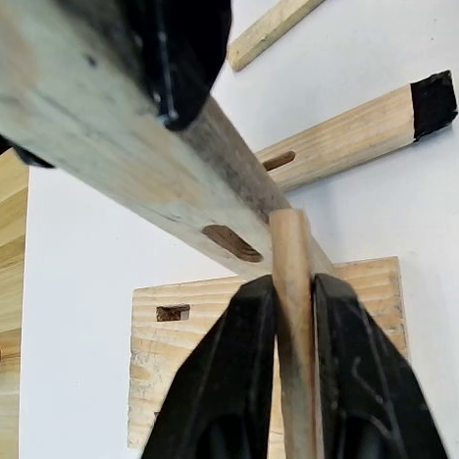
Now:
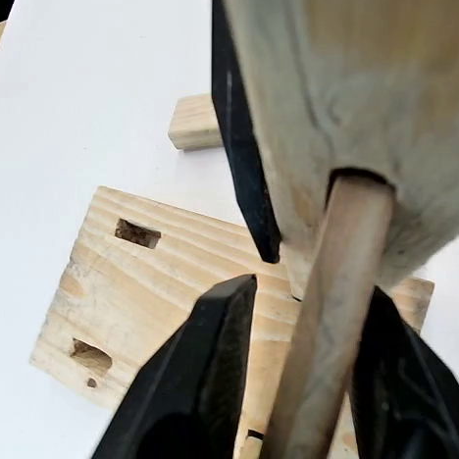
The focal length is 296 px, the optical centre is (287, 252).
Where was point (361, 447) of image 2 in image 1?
on the gripper
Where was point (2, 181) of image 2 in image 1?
[59, 260]
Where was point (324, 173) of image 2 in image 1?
moved
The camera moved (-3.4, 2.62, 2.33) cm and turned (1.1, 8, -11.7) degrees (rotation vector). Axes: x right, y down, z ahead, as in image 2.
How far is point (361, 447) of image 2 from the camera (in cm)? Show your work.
Same point in image 1: it moves with the camera, so can't triangulate
Estimated depth ≈ 6.9 cm
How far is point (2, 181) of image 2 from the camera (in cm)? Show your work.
Same point in image 1: (59, 260)
Lens distortion: small
With the camera's turn undone = (59, 260) rotated by (-1.1, -8, 11.7) degrees = (-12, 210)
Disparity in y = 210 − 181 = 29 px
Pixels from centre = 210 − 252 = -42 px
Depth = (focal length × move down − pixels from centre × move ahead) ÷ disparity = (296 × 2.62 − (-42) × 2.33) ÷ 29 = (775.52 − (-97.86)) ÷ 29 = 873.38 ÷ 29 = 30.1 cm
